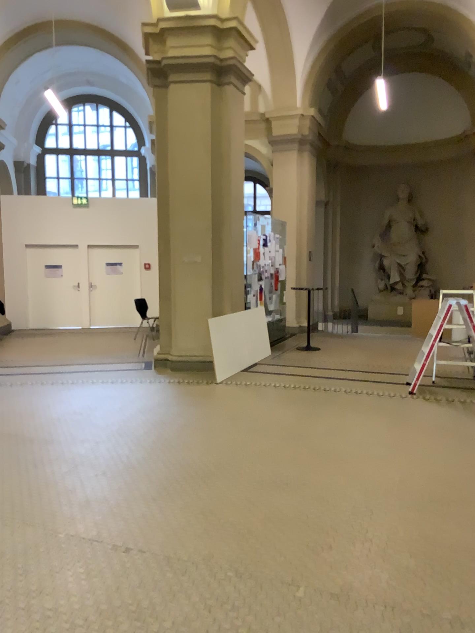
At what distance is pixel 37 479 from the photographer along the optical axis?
3.64 meters

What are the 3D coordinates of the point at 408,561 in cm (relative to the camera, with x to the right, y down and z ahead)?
(86, 125, 265)

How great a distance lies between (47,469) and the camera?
380 centimetres

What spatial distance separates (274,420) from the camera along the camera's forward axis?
4961mm

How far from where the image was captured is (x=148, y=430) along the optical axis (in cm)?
466

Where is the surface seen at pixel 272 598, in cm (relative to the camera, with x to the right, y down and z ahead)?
(15, 129, 237)

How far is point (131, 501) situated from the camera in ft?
10.8

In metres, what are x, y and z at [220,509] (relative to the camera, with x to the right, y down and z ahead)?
(-0.11, 1.19, 3.19)

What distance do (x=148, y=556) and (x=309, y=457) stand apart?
170 cm

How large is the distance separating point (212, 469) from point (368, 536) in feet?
4.25

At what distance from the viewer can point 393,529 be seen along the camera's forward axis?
117 inches

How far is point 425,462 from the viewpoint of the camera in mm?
3943

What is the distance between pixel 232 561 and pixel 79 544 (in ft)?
2.77

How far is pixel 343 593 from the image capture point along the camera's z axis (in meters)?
2.40

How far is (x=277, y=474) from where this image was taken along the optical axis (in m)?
3.72
